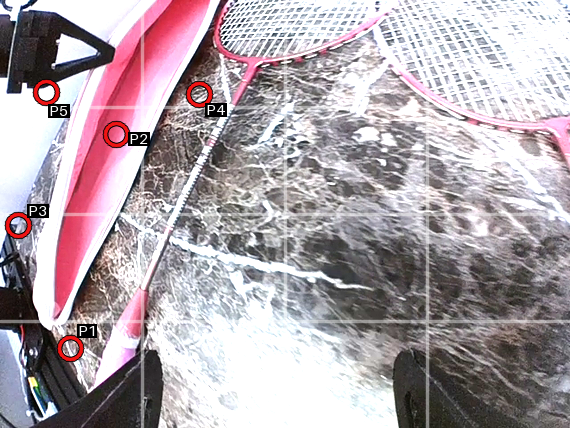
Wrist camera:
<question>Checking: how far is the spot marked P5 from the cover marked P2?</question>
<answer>28.6 centimeters</answer>
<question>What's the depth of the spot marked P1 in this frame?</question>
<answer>26.1 centimeters</answer>
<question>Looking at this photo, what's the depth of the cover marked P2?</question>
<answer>28.6 centimeters</answer>
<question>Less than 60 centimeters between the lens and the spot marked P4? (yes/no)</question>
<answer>Yes</answer>
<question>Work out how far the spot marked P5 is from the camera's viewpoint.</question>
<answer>39.8 centimeters</answer>
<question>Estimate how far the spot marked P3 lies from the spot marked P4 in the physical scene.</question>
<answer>43.0 centimeters</answer>
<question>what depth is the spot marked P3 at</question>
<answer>40.9 centimeters</answer>
